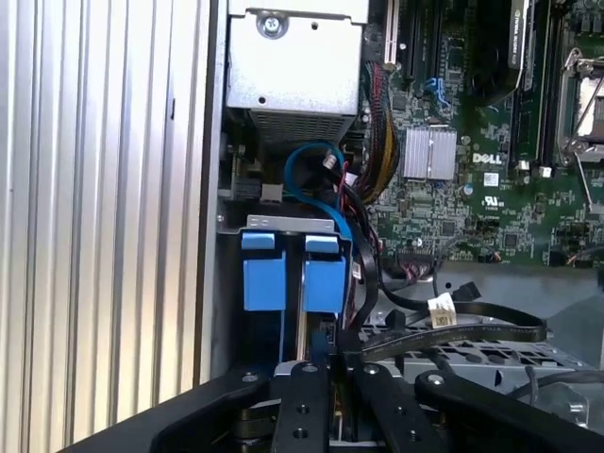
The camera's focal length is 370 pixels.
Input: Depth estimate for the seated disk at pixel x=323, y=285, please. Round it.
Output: ~0.19 m.
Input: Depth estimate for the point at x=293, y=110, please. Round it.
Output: ~0.18 m.
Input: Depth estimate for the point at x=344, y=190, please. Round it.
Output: ~0.24 m.
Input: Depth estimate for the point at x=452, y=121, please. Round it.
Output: ~0.32 m.
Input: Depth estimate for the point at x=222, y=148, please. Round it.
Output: ~0.18 m.
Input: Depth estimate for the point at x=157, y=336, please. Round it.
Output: ~0.34 m.
